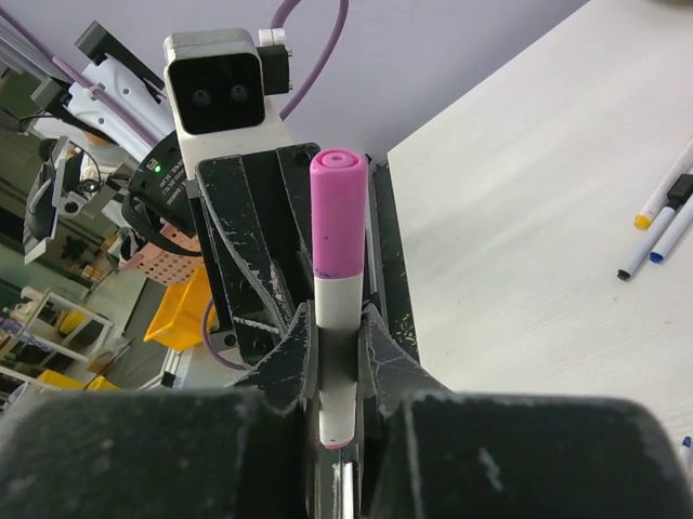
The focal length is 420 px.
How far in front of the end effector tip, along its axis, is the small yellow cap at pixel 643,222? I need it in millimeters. 167 millimetres
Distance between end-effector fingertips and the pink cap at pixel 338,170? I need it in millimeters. 72 millimetres
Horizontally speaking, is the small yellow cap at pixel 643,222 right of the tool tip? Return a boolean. true
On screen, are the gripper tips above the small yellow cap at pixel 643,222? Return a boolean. false
